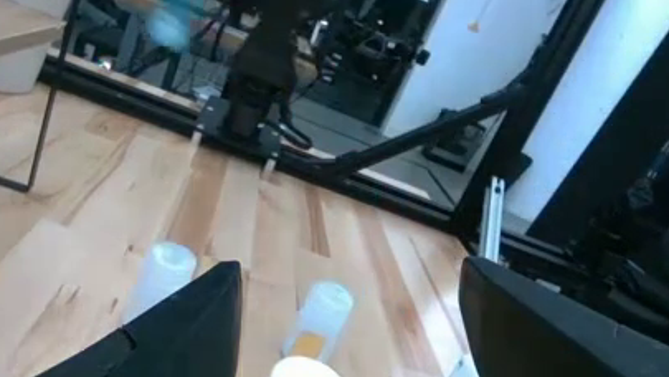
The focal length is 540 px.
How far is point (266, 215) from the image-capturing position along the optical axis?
1.970 ft

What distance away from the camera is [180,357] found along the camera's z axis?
68 millimetres

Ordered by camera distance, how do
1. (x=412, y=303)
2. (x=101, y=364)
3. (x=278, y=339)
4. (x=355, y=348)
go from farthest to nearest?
1. (x=412, y=303)
2. (x=355, y=348)
3. (x=278, y=339)
4. (x=101, y=364)

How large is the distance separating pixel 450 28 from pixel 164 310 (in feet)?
13.896

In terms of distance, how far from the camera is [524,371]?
0.270ft

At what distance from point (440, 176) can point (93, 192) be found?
12.088 ft

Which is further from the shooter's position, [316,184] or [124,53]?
[124,53]

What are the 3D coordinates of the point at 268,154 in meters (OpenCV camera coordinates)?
(-0.091, -0.046, 0.725)

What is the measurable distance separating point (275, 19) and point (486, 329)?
609mm

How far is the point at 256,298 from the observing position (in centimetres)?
44.1

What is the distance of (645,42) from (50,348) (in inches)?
158.29

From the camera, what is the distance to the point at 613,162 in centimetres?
321.3

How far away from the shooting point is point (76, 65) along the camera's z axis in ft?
2.343

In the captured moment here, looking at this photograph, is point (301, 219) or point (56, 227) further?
point (301, 219)

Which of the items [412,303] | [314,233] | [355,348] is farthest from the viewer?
[314,233]

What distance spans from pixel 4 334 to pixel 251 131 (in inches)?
18.54

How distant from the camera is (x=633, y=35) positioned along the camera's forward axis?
359.7 cm

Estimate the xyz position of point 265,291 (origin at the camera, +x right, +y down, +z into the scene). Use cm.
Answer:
(-6.0, 8.8, 45.4)

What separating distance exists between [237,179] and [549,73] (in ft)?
1.456

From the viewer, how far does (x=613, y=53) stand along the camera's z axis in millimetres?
3665

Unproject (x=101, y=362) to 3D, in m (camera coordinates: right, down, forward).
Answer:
(-0.028, 0.021, 0.063)

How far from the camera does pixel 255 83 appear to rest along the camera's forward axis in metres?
0.704

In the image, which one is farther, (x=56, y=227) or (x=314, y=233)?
(x=314, y=233)
